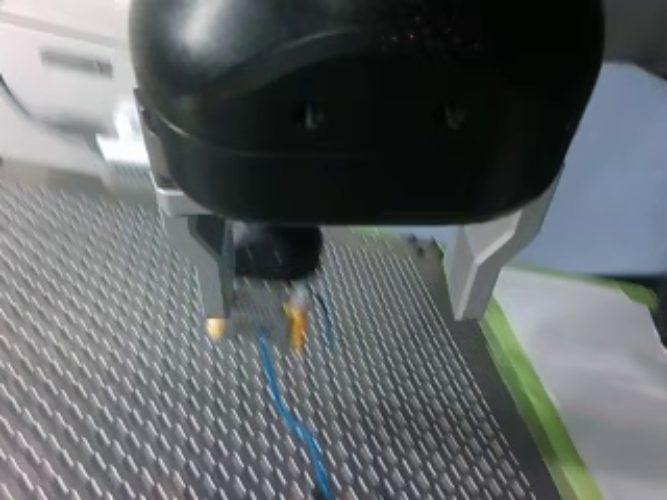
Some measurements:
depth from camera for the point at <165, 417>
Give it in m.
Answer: 0.444
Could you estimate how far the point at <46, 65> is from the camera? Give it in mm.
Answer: 1002
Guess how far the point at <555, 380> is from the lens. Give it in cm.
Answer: 64.6
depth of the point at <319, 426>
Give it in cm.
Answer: 48.4
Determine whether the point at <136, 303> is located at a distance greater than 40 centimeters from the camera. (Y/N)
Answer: Y
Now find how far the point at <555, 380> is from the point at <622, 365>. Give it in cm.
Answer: 11.8
